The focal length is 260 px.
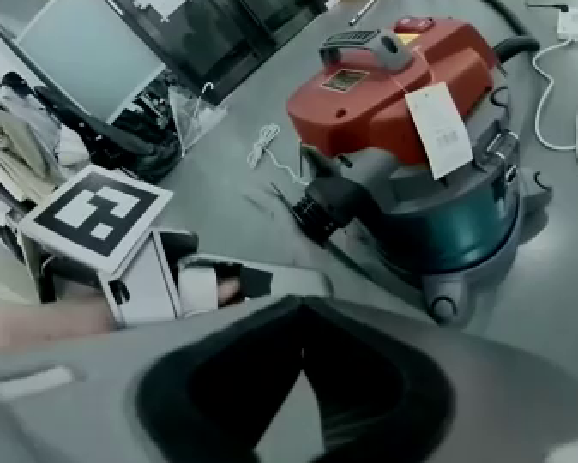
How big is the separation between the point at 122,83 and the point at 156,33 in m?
0.567

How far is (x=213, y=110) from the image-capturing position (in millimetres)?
1995

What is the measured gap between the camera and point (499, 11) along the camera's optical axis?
0.651 m

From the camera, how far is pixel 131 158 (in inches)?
75.33

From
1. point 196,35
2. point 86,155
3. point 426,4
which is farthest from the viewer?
point 196,35

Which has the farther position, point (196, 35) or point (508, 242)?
point (196, 35)

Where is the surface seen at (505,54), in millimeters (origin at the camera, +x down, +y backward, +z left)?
(-318, -322, -418)

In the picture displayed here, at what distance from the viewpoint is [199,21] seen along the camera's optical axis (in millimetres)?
1865

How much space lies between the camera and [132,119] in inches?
90.68

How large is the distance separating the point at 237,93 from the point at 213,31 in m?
0.679

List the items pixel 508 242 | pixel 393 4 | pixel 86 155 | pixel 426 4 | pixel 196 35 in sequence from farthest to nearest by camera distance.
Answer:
1. pixel 196 35
2. pixel 86 155
3. pixel 393 4
4. pixel 426 4
5. pixel 508 242

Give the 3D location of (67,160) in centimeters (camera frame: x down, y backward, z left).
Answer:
(-43.2, -154.8, 163.7)

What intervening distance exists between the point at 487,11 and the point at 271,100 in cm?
135.2

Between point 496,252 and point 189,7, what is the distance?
280.9 centimetres

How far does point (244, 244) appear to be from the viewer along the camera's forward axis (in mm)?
958

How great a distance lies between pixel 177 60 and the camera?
79.13 inches

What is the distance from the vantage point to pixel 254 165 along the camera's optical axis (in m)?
1.206

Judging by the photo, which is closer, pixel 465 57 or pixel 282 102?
pixel 465 57

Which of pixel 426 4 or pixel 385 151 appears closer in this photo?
pixel 385 151

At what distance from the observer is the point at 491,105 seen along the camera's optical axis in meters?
0.207

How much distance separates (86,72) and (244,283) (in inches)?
109.79

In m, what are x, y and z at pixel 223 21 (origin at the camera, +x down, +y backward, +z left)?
(-1.981, -1.943, 0.678)

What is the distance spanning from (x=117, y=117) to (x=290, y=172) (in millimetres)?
2170
